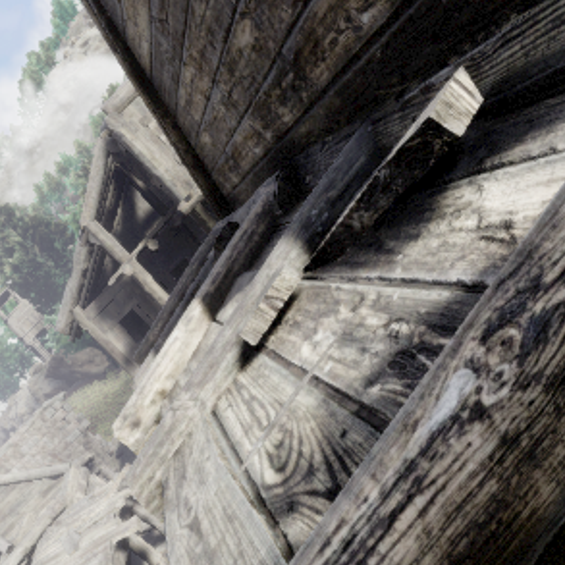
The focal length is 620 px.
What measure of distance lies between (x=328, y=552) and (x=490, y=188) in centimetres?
130

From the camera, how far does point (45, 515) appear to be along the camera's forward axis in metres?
16.4

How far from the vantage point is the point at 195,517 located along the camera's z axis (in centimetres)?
221

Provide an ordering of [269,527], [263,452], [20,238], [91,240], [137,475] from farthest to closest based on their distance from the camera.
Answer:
1. [20,238]
2. [91,240]
3. [137,475]
4. [263,452]
5. [269,527]

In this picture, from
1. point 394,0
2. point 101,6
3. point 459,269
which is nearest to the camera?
point 459,269

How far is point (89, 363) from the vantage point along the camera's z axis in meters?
58.5

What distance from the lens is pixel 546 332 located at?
1201 mm

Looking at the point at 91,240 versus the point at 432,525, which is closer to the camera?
the point at 432,525

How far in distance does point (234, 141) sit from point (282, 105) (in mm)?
1799

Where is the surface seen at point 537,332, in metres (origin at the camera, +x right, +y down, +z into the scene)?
(0.44, 0.10, 1.21)

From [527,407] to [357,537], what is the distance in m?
0.38

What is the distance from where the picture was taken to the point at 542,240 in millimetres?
1324

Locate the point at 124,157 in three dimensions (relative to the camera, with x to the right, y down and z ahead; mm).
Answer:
(-4506, -3425, 17664)

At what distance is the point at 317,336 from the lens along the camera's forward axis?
2.55 metres

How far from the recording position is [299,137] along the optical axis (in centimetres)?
482

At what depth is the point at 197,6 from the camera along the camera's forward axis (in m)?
4.35

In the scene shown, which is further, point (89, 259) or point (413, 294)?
point (89, 259)

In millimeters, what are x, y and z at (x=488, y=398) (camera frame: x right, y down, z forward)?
(366, 220, 1186)

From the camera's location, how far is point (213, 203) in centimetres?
924

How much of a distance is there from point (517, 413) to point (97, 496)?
57.2 ft

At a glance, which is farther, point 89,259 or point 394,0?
point 89,259

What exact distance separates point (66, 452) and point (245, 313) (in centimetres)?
2945

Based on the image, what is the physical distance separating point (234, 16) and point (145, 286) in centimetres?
1441
